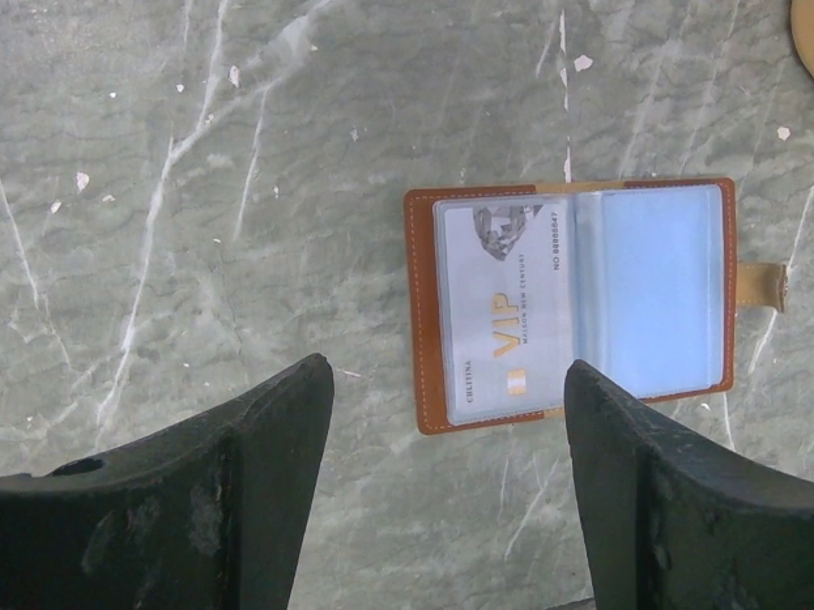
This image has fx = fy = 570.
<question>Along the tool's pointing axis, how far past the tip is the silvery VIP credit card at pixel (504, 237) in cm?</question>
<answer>9.0 cm</answer>
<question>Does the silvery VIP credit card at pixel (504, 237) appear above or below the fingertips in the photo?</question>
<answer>above</answer>
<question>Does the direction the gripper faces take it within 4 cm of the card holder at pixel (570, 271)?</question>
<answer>no</answer>
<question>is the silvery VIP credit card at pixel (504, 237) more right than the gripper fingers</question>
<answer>yes</answer>
